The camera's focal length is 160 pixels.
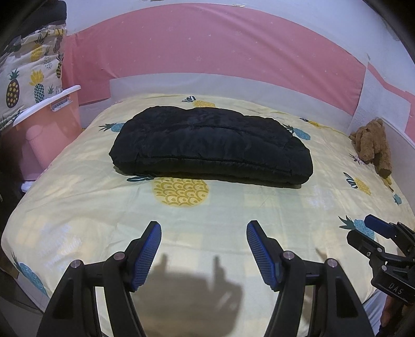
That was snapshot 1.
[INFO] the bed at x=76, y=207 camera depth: 0.229 m
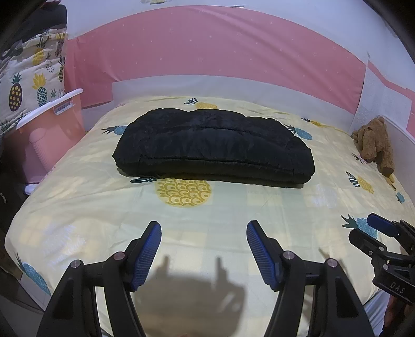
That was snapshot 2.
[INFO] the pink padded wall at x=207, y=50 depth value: 0.695 m
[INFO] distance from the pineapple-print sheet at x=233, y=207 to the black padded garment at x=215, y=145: 0.130 m
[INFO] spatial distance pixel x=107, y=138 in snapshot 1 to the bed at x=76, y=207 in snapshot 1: 0.291 m
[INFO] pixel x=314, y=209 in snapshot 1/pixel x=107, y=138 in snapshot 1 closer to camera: pixel x=314, y=209 in snapshot 1
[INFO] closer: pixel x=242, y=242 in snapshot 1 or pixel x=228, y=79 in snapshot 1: pixel x=242, y=242 in snapshot 1
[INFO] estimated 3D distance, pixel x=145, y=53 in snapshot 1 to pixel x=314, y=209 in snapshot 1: 1.026 m
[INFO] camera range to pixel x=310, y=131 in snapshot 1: 0.756 m
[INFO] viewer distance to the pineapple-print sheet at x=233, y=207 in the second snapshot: 0.301 m
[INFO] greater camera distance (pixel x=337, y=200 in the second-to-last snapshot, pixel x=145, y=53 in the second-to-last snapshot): pixel x=145, y=53 in the second-to-last snapshot
